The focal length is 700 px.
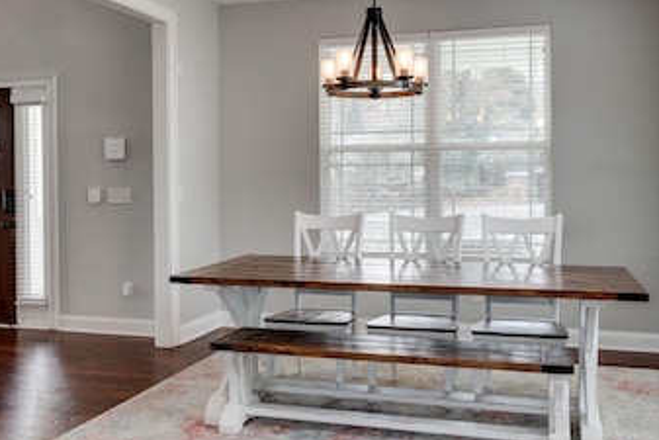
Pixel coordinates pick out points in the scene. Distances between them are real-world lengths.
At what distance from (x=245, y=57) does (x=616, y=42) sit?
9.50ft

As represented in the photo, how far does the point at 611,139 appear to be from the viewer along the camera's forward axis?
4919 millimetres

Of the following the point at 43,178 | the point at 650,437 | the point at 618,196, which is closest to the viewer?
the point at 650,437

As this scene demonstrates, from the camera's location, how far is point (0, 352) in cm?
511

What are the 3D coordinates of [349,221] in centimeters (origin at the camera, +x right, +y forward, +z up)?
(12, 429, -1)

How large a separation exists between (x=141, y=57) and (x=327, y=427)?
3385mm

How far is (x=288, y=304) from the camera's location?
5.73 m

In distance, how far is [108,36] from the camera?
5537mm

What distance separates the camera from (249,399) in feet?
11.5

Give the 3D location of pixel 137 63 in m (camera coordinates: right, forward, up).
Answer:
(-1.50, 5.49, 1.24)

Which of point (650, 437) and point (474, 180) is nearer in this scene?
point (650, 437)

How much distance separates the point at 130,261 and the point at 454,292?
3317 millimetres

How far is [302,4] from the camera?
557 cm

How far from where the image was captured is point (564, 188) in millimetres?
5020

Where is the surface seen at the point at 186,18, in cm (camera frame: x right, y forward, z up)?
(-110, 536, 156)

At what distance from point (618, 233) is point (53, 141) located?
444cm

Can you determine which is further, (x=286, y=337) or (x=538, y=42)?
(x=538, y=42)

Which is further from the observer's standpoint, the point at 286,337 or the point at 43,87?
the point at 43,87

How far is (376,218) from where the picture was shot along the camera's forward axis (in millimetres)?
5428

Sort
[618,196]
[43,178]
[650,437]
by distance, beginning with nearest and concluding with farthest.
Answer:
[650,437]
[618,196]
[43,178]

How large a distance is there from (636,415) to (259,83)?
12.2ft

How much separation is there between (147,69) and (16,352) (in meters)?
2.30

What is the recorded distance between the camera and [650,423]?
344cm
